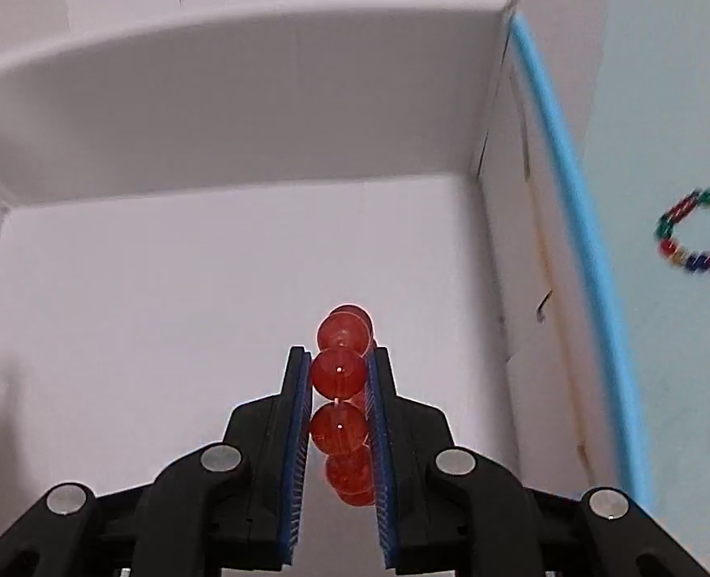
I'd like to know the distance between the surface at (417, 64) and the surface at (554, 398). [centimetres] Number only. 15.2
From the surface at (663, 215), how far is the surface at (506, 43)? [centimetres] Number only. 16.0
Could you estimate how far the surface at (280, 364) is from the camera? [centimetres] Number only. 24.6
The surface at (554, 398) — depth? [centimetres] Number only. 16.8
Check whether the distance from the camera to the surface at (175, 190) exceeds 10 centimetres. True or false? true
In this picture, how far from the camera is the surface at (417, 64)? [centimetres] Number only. 20.6
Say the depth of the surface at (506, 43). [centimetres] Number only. 18.8
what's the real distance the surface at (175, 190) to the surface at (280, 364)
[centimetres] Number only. 12.8
